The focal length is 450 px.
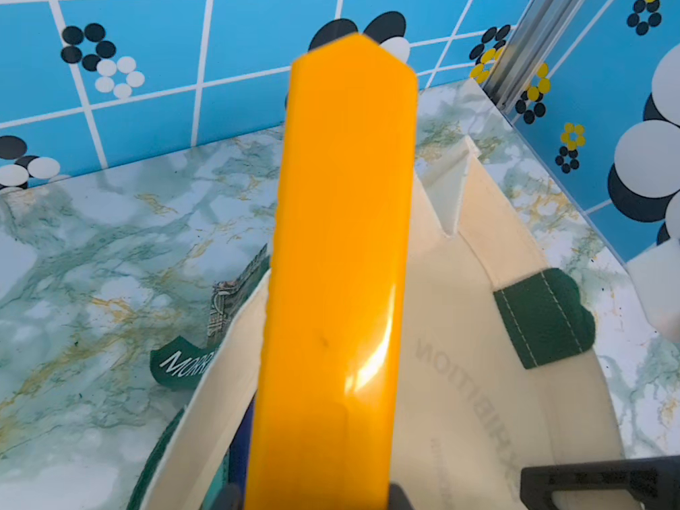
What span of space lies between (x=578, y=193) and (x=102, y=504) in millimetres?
610

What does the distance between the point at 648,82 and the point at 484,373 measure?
0.438 m

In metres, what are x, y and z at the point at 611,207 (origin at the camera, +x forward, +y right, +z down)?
(0.583, 0.326, -0.053)

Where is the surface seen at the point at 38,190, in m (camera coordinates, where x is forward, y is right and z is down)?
(0.385, -0.272, -0.055)

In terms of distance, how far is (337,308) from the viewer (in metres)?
0.083

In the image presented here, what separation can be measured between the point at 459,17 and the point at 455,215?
383 mm

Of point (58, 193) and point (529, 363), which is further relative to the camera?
point (58, 193)

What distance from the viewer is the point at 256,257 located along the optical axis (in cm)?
40.6

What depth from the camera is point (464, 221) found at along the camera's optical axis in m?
0.225

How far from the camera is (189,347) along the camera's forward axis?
0.343 m

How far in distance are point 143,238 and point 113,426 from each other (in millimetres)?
151

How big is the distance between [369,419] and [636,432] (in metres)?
0.438

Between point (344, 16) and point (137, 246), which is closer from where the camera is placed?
point (137, 246)

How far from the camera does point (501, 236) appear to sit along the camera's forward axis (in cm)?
22.4

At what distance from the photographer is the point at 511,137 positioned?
567mm

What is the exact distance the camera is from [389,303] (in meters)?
0.086

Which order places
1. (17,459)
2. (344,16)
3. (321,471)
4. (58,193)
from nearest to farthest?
(321,471) < (17,459) < (58,193) < (344,16)

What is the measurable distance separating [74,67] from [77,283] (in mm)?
160

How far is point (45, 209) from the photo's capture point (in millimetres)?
377

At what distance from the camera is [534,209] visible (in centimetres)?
51.8

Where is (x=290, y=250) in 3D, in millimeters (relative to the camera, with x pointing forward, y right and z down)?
(84, -10, -1)

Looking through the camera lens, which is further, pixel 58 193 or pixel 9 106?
pixel 58 193

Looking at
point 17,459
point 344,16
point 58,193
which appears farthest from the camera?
point 344,16
